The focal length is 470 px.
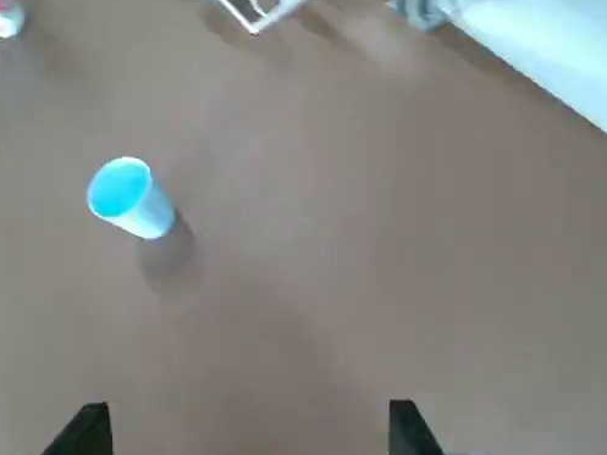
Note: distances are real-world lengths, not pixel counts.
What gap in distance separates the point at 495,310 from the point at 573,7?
0.381 meters

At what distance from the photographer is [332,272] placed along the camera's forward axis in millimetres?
505

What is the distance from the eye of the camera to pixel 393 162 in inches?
21.41

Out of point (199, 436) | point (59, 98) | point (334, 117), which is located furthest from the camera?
point (59, 98)

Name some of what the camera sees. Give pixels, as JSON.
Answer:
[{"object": "cup", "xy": [128, 199]}]

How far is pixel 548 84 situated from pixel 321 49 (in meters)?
0.277

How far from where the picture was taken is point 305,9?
0.671m

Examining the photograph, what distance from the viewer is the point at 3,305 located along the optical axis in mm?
579

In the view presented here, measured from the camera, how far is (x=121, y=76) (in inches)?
27.65

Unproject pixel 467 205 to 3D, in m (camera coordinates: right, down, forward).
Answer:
(0.171, -0.023, 0.506)

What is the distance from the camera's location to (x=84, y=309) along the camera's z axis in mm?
550

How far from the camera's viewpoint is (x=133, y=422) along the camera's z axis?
48.1cm

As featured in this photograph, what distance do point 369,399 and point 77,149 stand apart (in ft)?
1.707

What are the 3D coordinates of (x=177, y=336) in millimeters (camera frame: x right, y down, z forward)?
(-139, 120, 512)

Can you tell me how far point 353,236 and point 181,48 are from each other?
0.405m

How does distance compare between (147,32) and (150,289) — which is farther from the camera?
(147,32)

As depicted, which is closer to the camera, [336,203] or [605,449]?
[605,449]

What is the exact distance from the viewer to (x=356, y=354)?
46.5 centimetres
